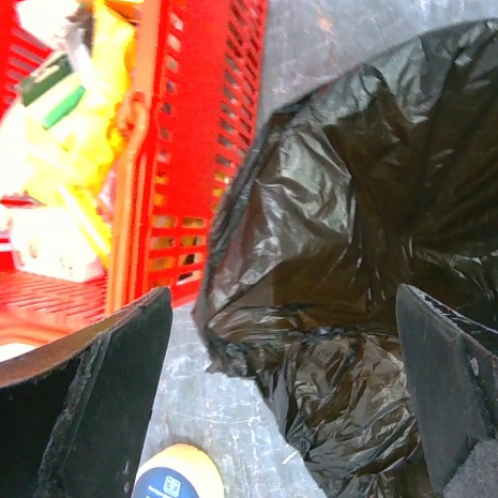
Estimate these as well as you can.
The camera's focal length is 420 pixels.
**Suppose a half-photo thumbnail must exclude the blue label near 161,482. Which half, right or left, should it show?**
right

**If this photo were cropped to just its left half, would most of the blue label near 161,482 survive the crop?**
yes

